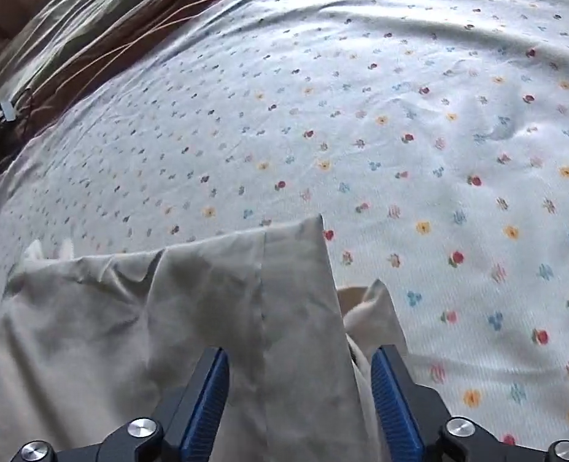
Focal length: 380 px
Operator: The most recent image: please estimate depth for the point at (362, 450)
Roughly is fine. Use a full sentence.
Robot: As far as I can tell, the point at (362, 450) is 91 mm from the camera.
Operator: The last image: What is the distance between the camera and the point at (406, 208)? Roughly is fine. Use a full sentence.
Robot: From the lens, the point at (406, 208) is about 184 mm away.
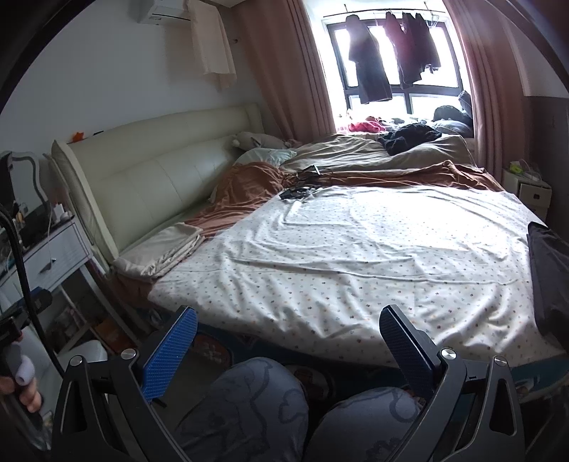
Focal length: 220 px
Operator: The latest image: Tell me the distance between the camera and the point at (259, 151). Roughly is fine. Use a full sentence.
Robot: The z-distance from the camera to the point at (259, 151) is 1388 mm.
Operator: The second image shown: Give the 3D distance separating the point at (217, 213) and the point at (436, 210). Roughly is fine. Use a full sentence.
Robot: The vector from the point at (217, 213) to the point at (436, 210) has a length of 921 mm.
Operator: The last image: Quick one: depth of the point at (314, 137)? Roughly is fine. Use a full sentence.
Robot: The image puts the point at (314, 137) at a depth of 1719 mm.
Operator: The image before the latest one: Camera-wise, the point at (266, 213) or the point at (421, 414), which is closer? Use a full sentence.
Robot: Comparing the point at (266, 213) and the point at (421, 414), the smaller distance from the camera belongs to the point at (421, 414).
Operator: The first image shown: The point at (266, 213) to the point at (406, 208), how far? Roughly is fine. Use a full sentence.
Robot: Measured in 3D, the distance from the point at (266, 213) to the point at (406, 208) is 82 mm.
